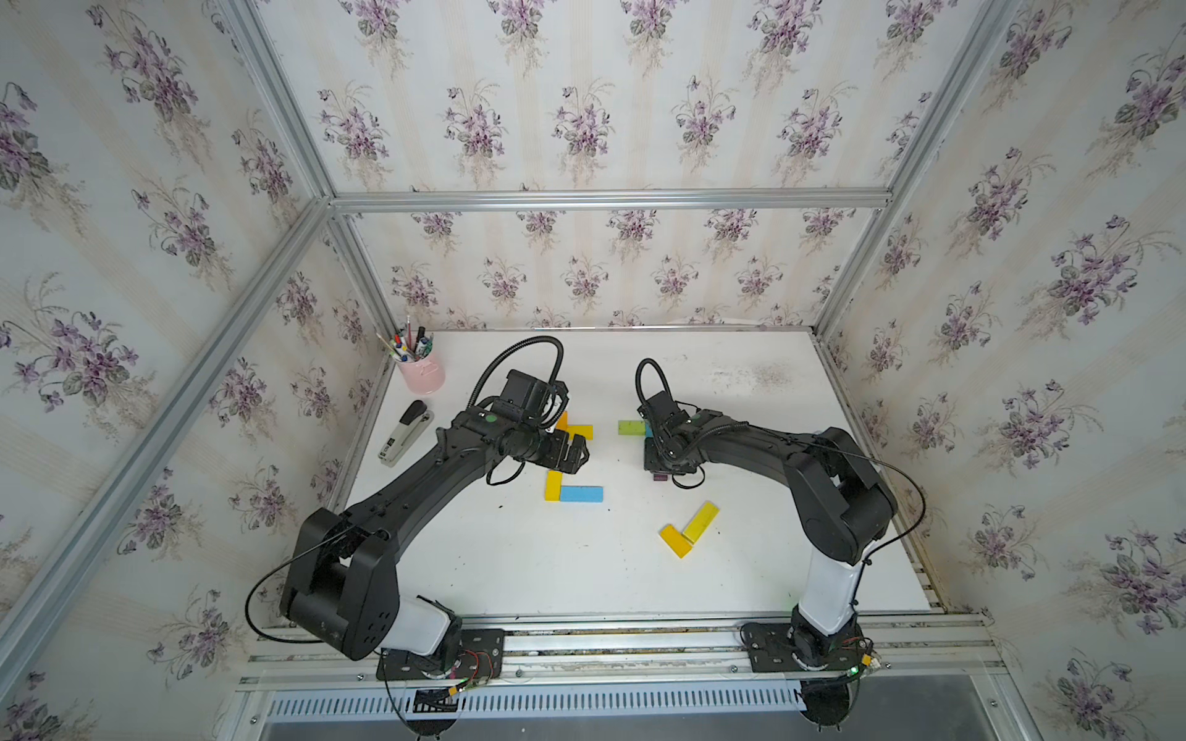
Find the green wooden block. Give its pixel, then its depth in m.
(626, 427), 1.022 m
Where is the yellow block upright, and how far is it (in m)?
(587, 431), 1.039 m
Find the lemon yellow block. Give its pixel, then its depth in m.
(699, 526), 0.883 m
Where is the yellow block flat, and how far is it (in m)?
(553, 479), 0.958 m
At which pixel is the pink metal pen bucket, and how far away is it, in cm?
(427, 375), 104.8 cm
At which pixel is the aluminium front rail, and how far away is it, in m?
(926, 652), 0.758 m
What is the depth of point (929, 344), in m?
0.915
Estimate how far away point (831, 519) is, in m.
0.491
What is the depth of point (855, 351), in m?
1.161
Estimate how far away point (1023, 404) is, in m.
0.718
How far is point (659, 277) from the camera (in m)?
1.177
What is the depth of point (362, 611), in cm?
41.2
